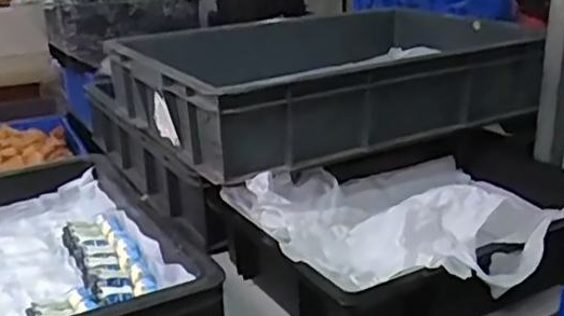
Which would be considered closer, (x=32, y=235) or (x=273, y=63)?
(x=32, y=235)

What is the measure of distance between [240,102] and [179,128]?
154 millimetres

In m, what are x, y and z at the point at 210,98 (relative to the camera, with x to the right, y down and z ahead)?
(-0.082, -0.068, 0.770)

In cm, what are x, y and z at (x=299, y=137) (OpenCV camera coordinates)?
(2.2, -2.5, 82.5)

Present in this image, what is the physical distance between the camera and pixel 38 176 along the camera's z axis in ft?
2.902

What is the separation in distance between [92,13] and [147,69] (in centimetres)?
147.9

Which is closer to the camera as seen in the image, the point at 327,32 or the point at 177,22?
the point at 327,32

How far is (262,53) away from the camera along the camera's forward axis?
112.4 centimetres

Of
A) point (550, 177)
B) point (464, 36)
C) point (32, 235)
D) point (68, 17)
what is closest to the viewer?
point (32, 235)

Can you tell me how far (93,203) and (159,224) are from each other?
235mm

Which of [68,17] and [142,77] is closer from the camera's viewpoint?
[142,77]

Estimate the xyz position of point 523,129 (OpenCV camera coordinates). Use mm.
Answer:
(343, -40, 948)

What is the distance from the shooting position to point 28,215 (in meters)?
0.888

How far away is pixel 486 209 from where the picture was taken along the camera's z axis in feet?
2.379

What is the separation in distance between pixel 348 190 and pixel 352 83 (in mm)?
204

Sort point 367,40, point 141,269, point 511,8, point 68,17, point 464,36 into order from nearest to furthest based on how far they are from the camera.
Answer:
1. point 141,269
2. point 464,36
3. point 367,40
4. point 511,8
5. point 68,17

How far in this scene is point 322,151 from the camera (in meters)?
0.848

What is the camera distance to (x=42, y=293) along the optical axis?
2.347ft

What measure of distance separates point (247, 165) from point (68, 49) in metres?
1.705

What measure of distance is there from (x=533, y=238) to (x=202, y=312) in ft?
1.174

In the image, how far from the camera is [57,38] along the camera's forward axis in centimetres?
233.5

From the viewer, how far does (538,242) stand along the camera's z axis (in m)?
0.699

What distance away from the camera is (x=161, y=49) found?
1.083 metres
